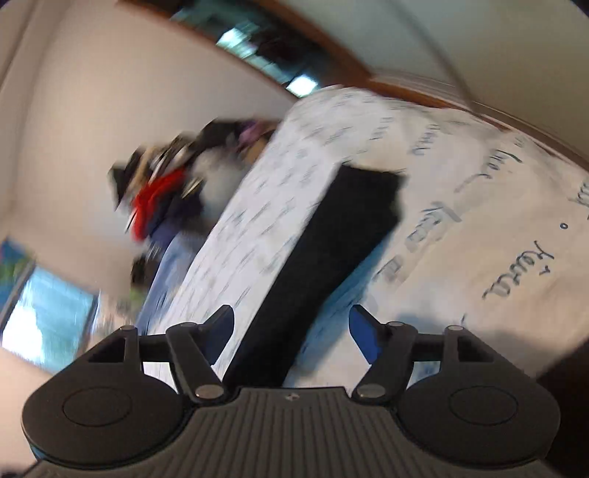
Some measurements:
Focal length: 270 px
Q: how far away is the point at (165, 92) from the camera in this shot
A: roughly 1.98 m
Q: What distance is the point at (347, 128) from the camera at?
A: roughly 0.31 m
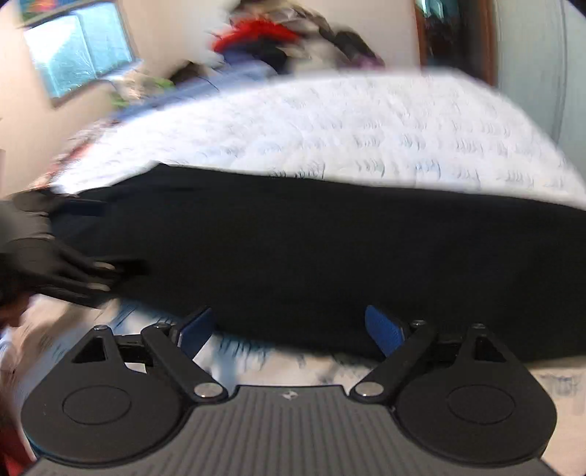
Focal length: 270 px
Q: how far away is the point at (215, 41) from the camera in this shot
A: roughly 1.83 m
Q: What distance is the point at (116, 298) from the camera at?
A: roughly 0.18 m
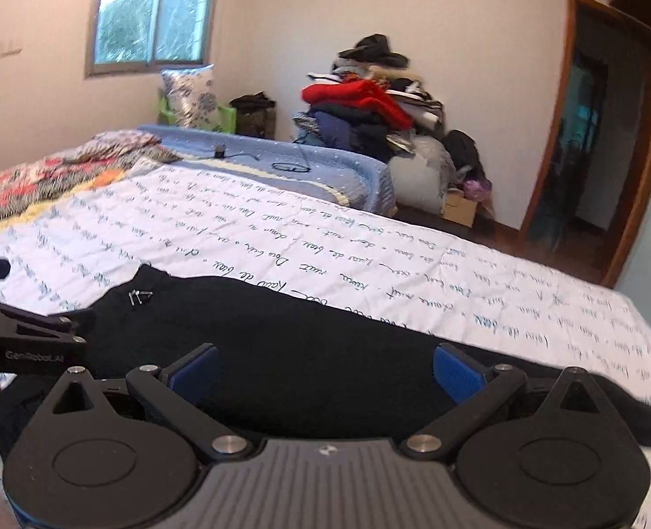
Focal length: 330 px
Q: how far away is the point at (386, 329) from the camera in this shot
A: roughly 0.38 m
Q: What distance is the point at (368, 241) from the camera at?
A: roughly 0.60 m
